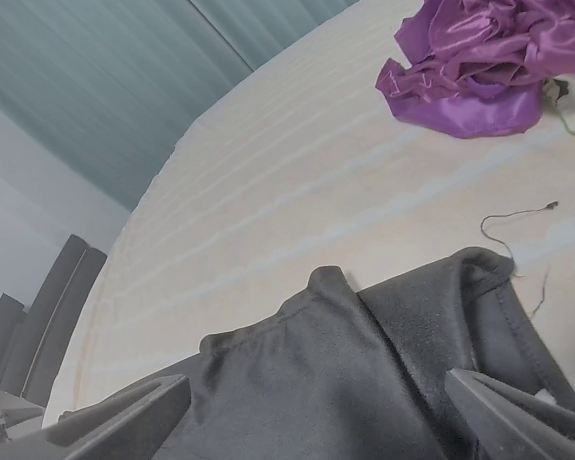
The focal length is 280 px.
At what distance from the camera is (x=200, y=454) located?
0.555 feet

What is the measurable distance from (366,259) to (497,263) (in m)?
0.09

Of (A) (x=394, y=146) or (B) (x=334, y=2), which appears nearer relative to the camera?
(A) (x=394, y=146)

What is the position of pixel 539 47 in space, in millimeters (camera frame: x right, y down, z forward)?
(144, -109, 108)

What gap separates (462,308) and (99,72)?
2.09 metres

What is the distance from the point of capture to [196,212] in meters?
0.47

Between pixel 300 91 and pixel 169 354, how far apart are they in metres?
0.49

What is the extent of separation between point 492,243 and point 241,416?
194mm

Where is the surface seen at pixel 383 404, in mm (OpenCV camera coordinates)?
(46, 86, 119)

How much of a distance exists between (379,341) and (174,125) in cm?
191.6

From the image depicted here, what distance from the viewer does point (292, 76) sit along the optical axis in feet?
2.10

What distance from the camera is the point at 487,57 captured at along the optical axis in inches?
5.45

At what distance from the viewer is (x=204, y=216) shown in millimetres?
433

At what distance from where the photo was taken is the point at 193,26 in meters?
1.27

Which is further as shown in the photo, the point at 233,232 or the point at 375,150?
the point at 233,232

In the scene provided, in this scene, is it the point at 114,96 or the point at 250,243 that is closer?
the point at 250,243

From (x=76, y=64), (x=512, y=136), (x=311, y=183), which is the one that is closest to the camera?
(x=512, y=136)

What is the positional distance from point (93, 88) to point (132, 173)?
27.68 inches

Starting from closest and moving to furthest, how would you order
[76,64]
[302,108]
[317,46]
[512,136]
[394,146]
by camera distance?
[512,136] → [394,146] → [302,108] → [317,46] → [76,64]

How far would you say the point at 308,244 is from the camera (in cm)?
23.9

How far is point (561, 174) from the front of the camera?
125mm

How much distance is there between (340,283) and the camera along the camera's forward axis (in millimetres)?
177

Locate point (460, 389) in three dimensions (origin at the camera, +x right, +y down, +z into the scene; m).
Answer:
(0.055, 0.051, 0.072)
